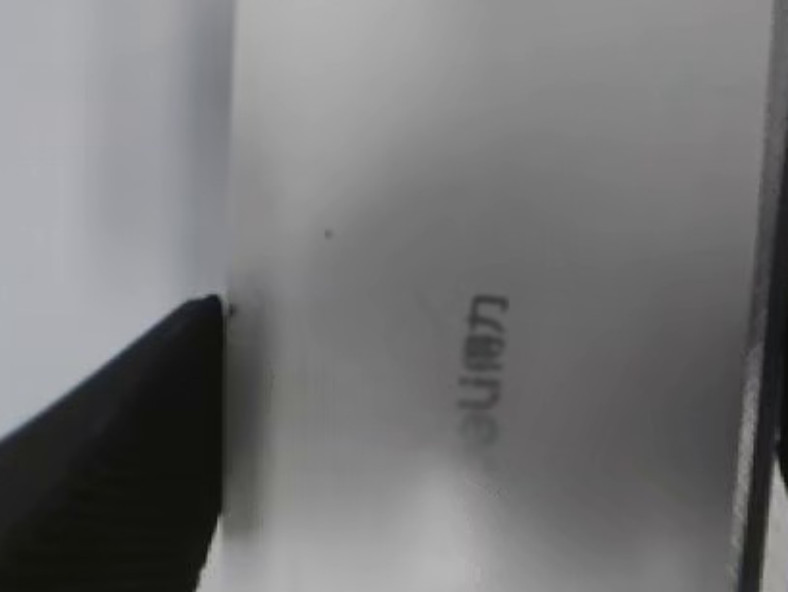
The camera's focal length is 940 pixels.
The displacement from the fingertips to the eraser in the end-effector frame is 0 millimeters to the left, 23 millimeters up and 4 millimeters back.
